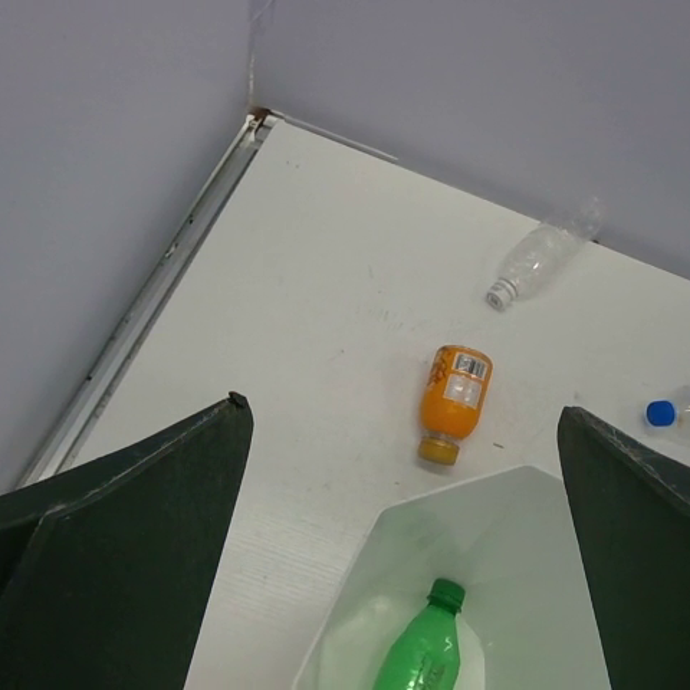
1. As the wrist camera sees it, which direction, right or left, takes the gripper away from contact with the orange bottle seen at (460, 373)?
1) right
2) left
2
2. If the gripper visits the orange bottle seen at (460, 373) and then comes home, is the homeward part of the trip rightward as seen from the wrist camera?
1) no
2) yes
1
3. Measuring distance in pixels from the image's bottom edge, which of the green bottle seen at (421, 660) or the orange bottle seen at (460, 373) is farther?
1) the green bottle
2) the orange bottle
2
